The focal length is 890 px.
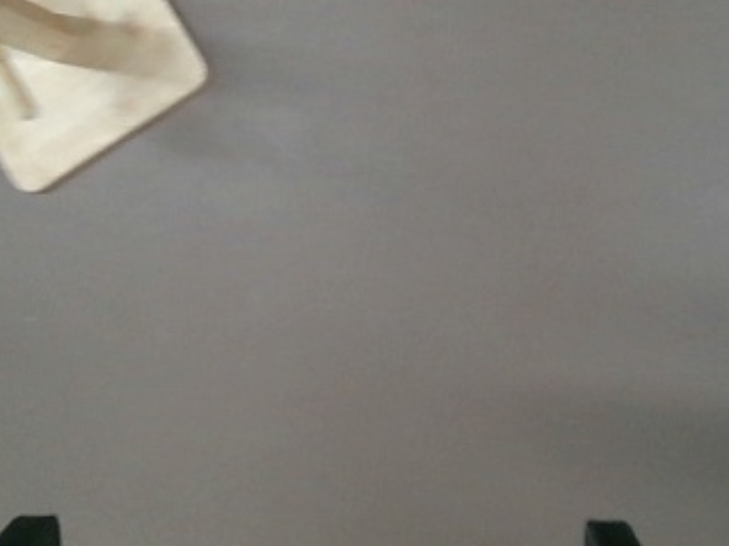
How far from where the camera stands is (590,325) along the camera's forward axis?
60.9cm

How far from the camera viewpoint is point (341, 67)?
611mm

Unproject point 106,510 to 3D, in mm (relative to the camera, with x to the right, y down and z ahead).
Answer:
(-188, 172, 653)

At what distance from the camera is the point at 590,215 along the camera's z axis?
60.3cm

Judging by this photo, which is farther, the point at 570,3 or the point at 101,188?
the point at 101,188

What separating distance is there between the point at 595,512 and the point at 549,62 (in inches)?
12.30

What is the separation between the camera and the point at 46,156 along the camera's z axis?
0.628 meters

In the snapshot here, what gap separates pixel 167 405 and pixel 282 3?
0.973 feet

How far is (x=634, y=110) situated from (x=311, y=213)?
0.761 feet

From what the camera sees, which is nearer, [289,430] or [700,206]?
[700,206]

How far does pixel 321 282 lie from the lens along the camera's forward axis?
62.4 centimetres

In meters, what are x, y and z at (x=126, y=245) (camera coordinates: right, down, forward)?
(-0.170, -0.020, 0.636)

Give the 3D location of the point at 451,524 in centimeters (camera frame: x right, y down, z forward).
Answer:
(6.1, 17.6, 62.9)

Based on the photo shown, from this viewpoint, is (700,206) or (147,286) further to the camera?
(147,286)

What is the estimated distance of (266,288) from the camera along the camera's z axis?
628 millimetres

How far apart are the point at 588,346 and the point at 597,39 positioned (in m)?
0.209

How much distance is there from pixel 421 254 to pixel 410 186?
0.158 ft

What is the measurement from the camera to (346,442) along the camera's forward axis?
63.1 centimetres

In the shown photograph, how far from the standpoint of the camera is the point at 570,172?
602mm

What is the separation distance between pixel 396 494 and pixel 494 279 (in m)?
0.167

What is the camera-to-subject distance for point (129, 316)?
25.18 inches
